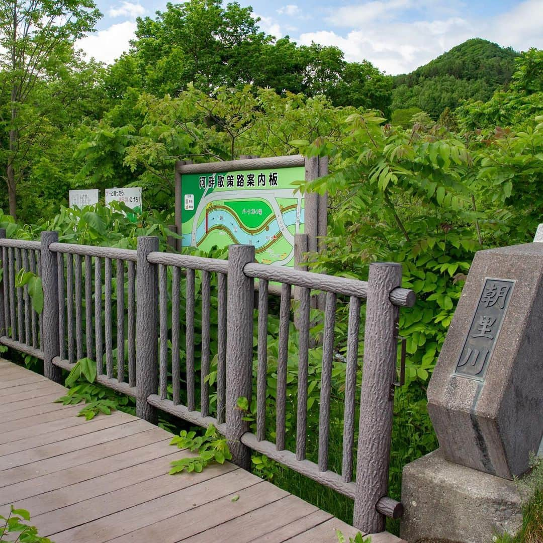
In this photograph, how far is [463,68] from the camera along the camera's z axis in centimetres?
5344

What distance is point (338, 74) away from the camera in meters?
33.7

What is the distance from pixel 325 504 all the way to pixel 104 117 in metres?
8.13

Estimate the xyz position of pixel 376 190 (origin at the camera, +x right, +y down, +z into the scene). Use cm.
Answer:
(57, -44, 320)

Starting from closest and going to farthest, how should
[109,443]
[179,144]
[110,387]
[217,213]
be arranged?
[109,443], [110,387], [217,213], [179,144]

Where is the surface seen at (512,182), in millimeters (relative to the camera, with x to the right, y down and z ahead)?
(1296, -478, 3162)

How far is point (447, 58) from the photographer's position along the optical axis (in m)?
58.2

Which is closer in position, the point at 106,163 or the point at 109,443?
the point at 109,443

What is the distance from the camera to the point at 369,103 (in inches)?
1335

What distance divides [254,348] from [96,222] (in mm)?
1701

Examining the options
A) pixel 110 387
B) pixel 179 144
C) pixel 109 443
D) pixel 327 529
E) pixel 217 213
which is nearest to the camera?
pixel 327 529

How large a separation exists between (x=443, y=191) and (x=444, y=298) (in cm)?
57

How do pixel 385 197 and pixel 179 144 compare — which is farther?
pixel 179 144

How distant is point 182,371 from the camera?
15.3 feet

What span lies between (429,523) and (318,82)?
32584 millimetres

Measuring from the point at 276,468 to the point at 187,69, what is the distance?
30.5 m

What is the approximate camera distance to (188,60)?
31094 millimetres

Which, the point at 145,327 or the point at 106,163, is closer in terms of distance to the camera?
the point at 145,327

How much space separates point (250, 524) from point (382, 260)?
1.59 m

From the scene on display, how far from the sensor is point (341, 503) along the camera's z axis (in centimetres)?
268

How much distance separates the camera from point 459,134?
4.04m

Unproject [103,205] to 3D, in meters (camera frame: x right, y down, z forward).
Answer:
(-1.97, -0.77, 6.91)

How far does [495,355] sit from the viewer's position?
7.04 feet
